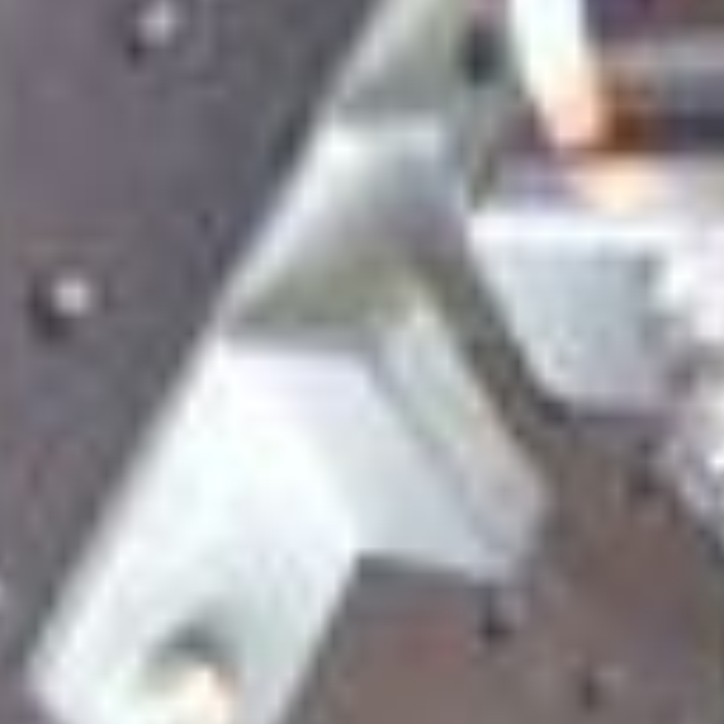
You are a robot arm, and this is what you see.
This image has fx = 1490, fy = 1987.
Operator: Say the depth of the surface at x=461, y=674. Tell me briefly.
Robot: 7.7 in from the camera.
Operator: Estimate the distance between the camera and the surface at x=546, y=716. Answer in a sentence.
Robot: That's 8.2 in.
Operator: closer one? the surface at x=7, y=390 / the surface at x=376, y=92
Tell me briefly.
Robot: The surface at x=7, y=390, it seems.
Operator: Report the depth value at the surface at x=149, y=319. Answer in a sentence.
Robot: I'd say 6.3 in.
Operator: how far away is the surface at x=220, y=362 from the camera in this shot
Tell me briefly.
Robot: Roughly 6.4 in.
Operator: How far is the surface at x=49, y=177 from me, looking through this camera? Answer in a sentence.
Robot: The depth is 5.9 in.
